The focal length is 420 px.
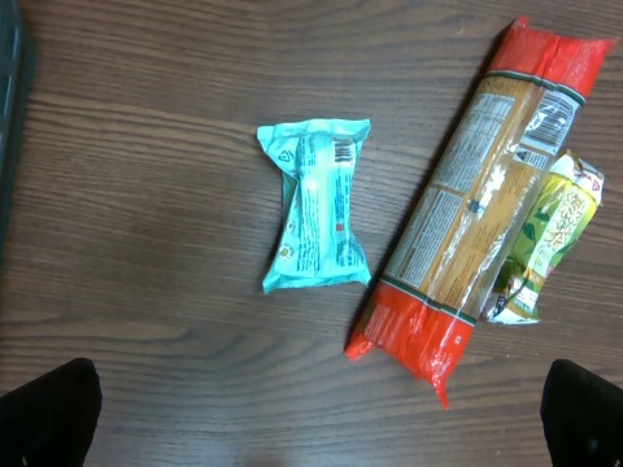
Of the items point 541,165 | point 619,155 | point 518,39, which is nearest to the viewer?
point 541,165

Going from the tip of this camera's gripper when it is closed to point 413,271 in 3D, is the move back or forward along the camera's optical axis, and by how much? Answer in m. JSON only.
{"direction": "forward", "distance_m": 0.211}

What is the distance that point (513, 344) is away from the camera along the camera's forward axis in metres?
0.357

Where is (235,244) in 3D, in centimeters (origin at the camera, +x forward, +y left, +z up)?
(32.9, 5.9, -0.9)

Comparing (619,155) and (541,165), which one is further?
(619,155)

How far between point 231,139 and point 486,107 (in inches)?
7.72

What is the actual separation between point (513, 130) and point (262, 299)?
22.6 centimetres

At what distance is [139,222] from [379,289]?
0.621 ft

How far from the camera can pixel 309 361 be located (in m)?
0.337

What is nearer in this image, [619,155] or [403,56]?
[403,56]

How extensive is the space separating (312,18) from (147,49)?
0.130 meters

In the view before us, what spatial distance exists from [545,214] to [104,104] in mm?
340

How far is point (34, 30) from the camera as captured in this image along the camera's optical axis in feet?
1.023

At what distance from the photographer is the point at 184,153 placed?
12.77 inches

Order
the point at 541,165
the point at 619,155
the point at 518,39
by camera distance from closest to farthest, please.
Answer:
1. the point at 541,165
2. the point at 518,39
3. the point at 619,155

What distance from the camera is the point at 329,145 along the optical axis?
303mm

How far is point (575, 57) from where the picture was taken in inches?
11.78

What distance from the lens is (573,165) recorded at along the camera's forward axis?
31.6cm

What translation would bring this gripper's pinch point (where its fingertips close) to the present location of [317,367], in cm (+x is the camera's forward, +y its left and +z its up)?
(24.2, -0.5, -7.4)

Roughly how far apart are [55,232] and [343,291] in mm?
224

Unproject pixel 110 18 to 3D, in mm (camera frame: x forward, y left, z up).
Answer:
(317, 152, 162)

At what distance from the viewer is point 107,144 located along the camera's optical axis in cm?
31.8

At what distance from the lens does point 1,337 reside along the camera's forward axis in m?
0.312

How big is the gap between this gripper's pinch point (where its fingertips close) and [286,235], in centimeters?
20.9

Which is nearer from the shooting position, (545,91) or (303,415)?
(545,91)

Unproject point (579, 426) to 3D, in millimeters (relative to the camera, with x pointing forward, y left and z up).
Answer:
(78, -50, -36)

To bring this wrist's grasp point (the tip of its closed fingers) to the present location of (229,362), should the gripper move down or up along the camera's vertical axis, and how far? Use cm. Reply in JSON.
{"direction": "down", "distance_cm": 6.7}
